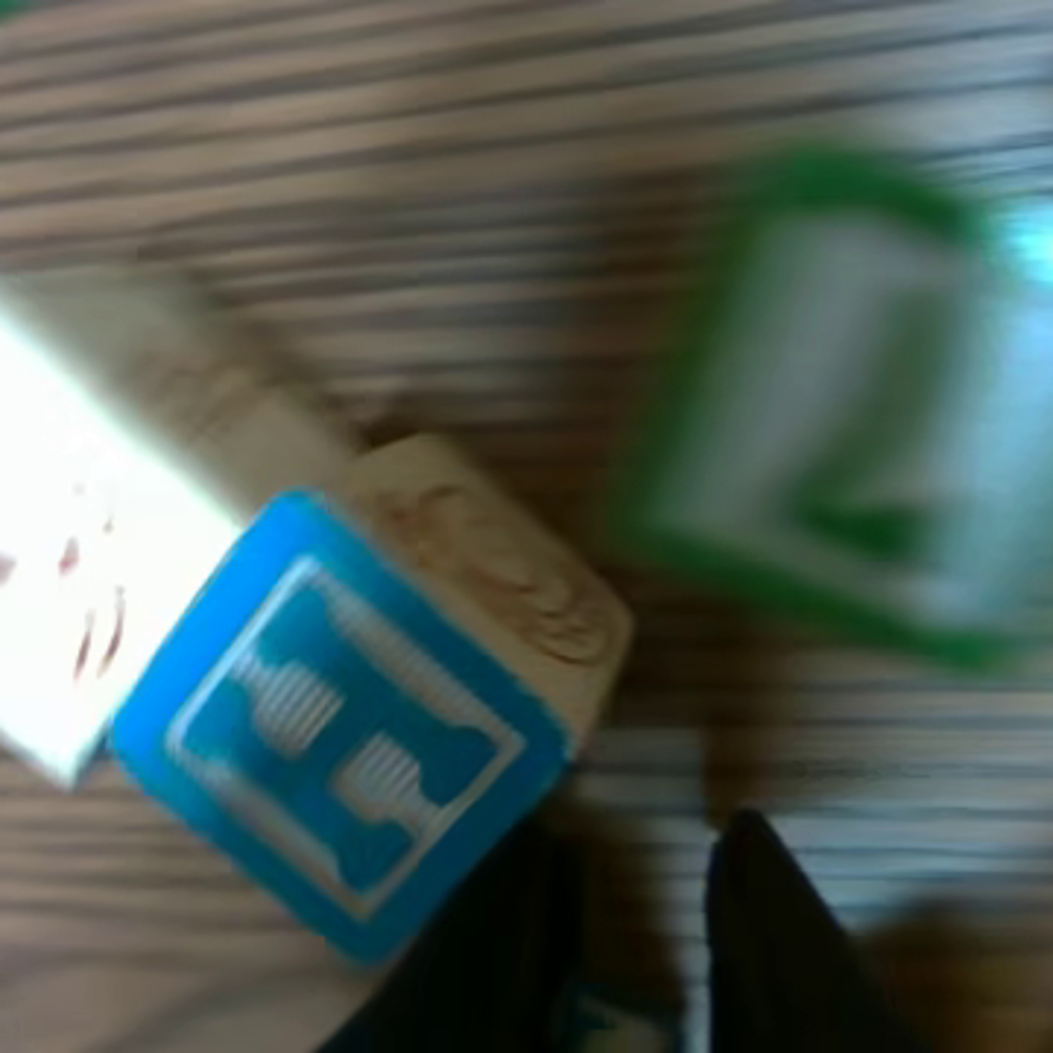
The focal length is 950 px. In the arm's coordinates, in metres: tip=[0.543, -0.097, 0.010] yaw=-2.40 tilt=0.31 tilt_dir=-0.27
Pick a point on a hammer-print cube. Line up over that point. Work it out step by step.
Hammer-print cube: at (334, 735)
Where the gripper would land: (617, 807)
Error right in the picture ≈ -0.020 m
Error up in the picture ≈ 0.020 m
Picture right, in the arm's axes = (cos(yaw), sin(yaw)) = (cos(-2.40), sin(-2.40)) = (-0.737, -0.675)
Picture up, in the arm's axes = (-sin(yaw), cos(yaw)) = (0.675, -0.737)
Move = error right × picture right + error up × picture up = -0.020 × (-0.737, -0.675) + 0.020 × (0.675, -0.737) = (0.028, -0.001) m
Goal = tip + move = (0.543, -0.097) + (0.028, -0.001) = (0.571, -0.098) m
Length of the move = √(0.028² + (-0.001)²) = 0.028 m
Lined up already (within 0.02 m)? 0.028 ≥ 0.02, so no
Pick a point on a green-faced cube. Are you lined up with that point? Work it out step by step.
Green-faced cube: at (934, 349)
Where the gripper would land: (617, 807)
Error right in the picture ≈ 0.030 m
Error up in the picture ≈ 0.052 m
Picture right, in the arm's axes = (cos(yaw), sin(yaw)) = (cos(-2.40), sin(-2.40)) = (-0.737, -0.675)
Picture up, in the arm's axes = (-sin(yaw), cos(yaw)) = (0.675, -0.737)
Move = error right × picture right + error up × picture up = 0.030 × (-0.737, -0.675) + 0.052 × (0.675, -0.737) = (0.013, -0.059) m
Goal = tip + move = (0.543, -0.097) + (0.013, -0.059) = (0.556, -0.156) m
Length of the move = √(0.013² + (-0.059)²) = 0.060 m
Lined up (within 0.02 m)? 0.060 ≥ 0.02, so no
